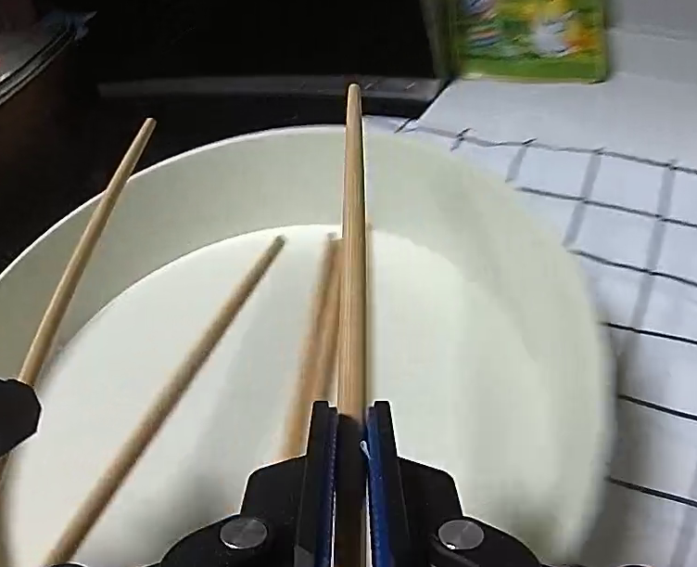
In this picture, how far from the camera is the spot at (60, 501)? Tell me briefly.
Roughly 22.7 centimeters from the viewpoint.
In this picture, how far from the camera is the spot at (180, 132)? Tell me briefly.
52.9 centimeters from the camera.
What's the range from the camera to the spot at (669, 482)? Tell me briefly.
Estimated at 19.3 centimeters.
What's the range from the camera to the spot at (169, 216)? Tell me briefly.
Estimated at 31.1 centimeters.
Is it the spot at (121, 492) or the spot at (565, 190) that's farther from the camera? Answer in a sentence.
The spot at (565, 190) is further away.
